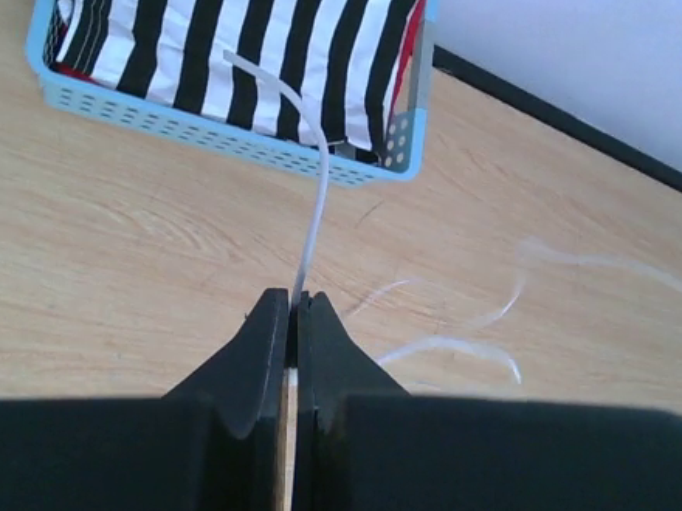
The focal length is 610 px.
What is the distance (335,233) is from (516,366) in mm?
236

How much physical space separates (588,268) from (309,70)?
0.394 meters

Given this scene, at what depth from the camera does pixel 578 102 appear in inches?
27.71

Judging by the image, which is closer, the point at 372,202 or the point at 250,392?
the point at 250,392

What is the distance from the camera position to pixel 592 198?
2.292ft

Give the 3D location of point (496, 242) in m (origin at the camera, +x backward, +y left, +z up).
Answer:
(-0.626, -0.156, 0.014)

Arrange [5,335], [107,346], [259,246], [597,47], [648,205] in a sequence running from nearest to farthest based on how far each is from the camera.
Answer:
[5,335] < [107,346] < [259,246] < [597,47] < [648,205]

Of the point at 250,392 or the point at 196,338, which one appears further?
the point at 196,338

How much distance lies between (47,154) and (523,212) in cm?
46.2

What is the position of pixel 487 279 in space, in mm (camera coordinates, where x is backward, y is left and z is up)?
(-616, -144, -23)

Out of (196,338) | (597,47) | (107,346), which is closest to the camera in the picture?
(107,346)

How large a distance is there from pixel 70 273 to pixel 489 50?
18.37 inches

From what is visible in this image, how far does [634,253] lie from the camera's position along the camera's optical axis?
0.722 meters

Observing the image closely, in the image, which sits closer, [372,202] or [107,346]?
[107,346]

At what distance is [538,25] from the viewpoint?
0.588 m

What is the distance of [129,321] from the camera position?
44.8cm

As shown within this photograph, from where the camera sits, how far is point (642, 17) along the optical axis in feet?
1.825

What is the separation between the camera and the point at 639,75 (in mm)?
638

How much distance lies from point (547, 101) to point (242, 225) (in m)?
0.409

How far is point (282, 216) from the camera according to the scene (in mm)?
516

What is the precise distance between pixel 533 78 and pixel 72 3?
48.8 cm

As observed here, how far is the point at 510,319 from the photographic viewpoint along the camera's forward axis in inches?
24.60

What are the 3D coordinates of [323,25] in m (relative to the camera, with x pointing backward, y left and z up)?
(-0.485, 0.015, 0.186)
